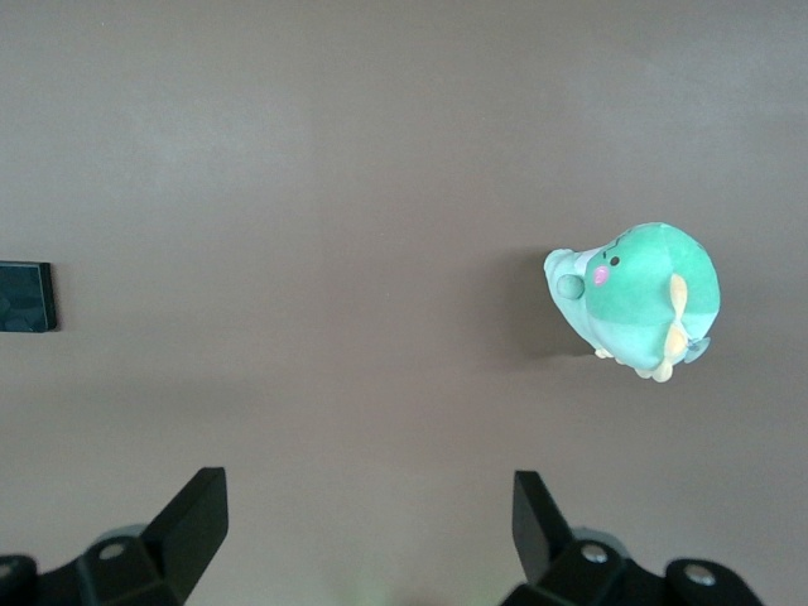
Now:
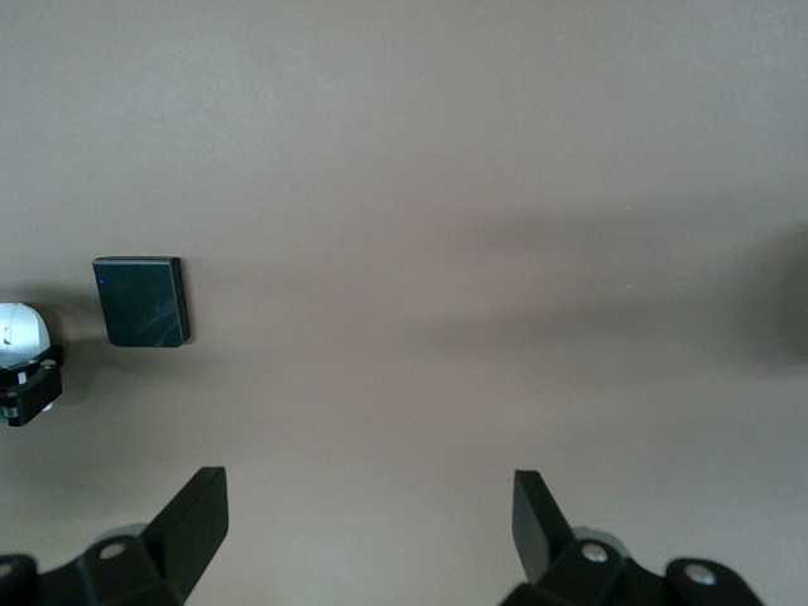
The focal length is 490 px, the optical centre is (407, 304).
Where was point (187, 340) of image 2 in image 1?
[52, 328]
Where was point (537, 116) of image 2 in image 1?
[307, 168]
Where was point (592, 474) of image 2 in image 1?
[377, 451]
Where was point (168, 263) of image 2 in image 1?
[37, 266]
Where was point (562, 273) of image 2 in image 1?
[335, 284]
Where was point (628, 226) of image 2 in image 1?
[381, 250]
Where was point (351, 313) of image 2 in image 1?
[179, 311]
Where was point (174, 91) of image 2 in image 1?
[46, 141]
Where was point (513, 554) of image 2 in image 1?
[319, 522]
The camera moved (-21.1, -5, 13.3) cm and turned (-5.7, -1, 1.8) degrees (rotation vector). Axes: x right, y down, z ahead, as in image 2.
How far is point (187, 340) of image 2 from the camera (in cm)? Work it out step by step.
Match in image 1: (52, 328)
Lens distortion: small
Without the rotation = (52, 328) rotated by (5.7, 1, -1.8) degrees = (65, 290)
Parallax in x = 65 - 187 = -122 px
Pixels from centre = 65 - 407 = -342 px
Depth = (focal length × move right - pixels from centre × move ahead) / parallax = (490 × (-21.1) - (-342) × 13.3) / (-122) = (-10339 - (-4548.6)) / (-122) = -5790.4 / (-122) = 47.5 cm
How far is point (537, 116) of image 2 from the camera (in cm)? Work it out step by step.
Match in image 1: (307, 168)
Lens distortion: small
Without the rotation = (307, 168) rotated by (5.7, 1, -1.8) degrees = (308, 118)
Parallax in x = 308 - 537 = -229 px
Pixels from centre = 308 - 407 = -99 px
Depth = (focal length × move right - pixels from centre × move ahead) / parallax = (490 × (-21.1) - (-99) × 13.3) / (-229) = (-10339 - (-1316.7)) / (-229) = -9022.3 / (-229) = 39.4 cm
